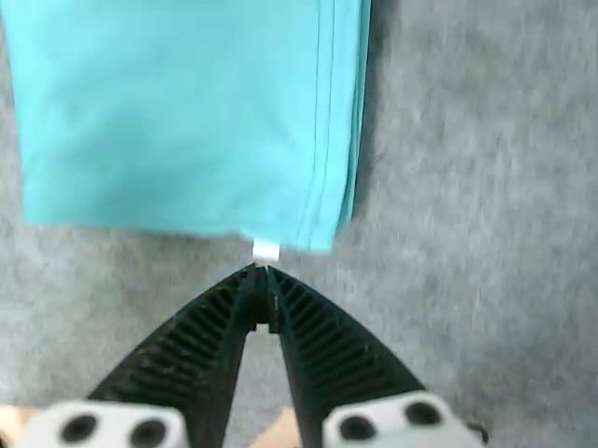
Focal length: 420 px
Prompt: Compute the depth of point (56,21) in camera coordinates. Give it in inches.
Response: Approx. 8.0 inches

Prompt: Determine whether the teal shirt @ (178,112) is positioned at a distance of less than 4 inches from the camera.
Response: No

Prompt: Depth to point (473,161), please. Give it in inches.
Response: Approx. 8.6 inches

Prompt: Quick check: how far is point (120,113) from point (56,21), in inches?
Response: Approx. 2.0 inches

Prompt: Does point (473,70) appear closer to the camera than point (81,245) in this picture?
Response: Yes

